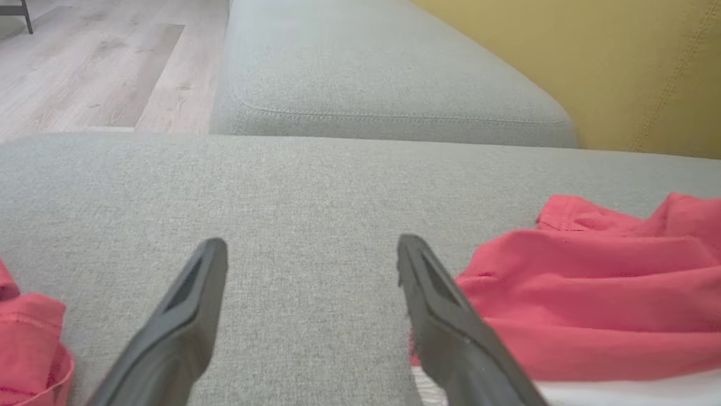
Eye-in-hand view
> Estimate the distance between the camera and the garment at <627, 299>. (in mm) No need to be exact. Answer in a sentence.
The camera is separated from the garment at <627, 299> by 176 mm.
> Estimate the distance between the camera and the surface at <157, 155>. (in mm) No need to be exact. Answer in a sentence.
The camera is separated from the surface at <157, 155> by 370 mm.
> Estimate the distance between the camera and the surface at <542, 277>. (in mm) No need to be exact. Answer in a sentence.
The camera is separated from the surface at <542, 277> by 192 mm.
